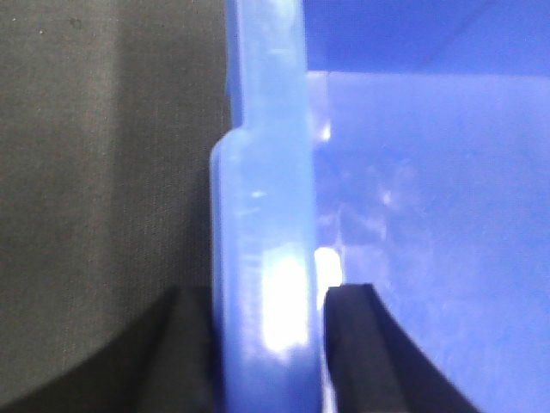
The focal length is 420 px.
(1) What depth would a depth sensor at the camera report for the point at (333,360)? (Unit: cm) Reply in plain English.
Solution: The distance from the camera to the point at (333,360) is 8.5 cm.
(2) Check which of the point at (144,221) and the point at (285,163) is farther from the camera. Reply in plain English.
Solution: Of the point at (144,221) and the point at (285,163), the one farther from the camera is the point at (144,221).
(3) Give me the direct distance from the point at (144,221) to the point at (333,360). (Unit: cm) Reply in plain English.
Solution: Between the point at (144,221) and the point at (333,360), the distance is 20.7 cm.
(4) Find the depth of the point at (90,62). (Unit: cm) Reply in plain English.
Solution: The distance between the lens and the point at (90,62) is 29.2 cm.
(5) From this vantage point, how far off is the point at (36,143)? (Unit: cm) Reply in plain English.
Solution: Looking through the camera, the point at (36,143) is about 27.6 cm away.
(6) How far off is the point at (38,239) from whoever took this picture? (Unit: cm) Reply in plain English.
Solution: The camera sees the point at (38,239) at a depth of 26.4 cm.
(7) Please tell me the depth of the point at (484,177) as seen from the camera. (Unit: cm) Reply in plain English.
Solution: The depth of the point at (484,177) is 28.9 cm.
